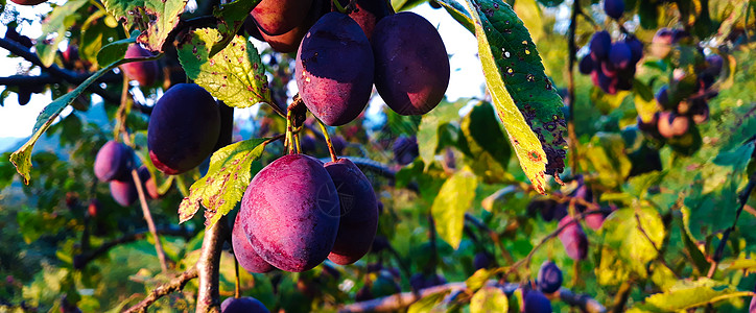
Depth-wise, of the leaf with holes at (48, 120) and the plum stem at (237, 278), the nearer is the leaf with holes.
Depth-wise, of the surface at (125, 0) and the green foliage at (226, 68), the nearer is the surface at (125, 0).
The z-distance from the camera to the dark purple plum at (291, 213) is 236 millimetres.
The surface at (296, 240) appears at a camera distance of 235 millimetres.
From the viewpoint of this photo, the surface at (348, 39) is 232 millimetres away.
